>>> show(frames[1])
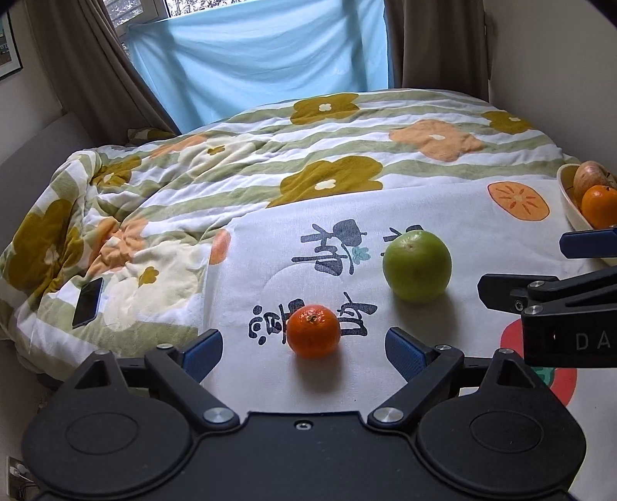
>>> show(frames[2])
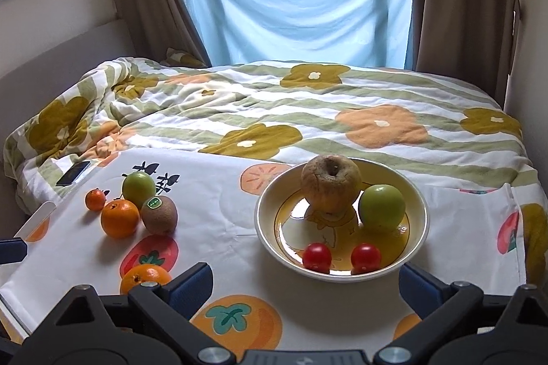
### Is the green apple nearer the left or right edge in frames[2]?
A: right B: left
A

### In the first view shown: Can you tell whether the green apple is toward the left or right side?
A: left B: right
B

